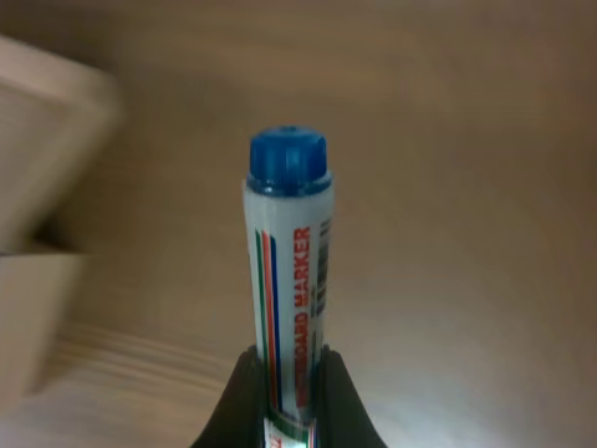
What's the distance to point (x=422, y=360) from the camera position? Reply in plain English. Approximately 34.6cm.
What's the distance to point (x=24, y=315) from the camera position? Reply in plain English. Approximately 30.4cm.
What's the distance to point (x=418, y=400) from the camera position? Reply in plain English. Approximately 34.4cm.
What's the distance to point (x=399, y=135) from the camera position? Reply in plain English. Approximately 35.7cm.
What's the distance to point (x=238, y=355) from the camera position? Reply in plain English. Approximately 34.6cm.
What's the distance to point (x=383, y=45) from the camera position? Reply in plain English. Approximately 36.1cm.
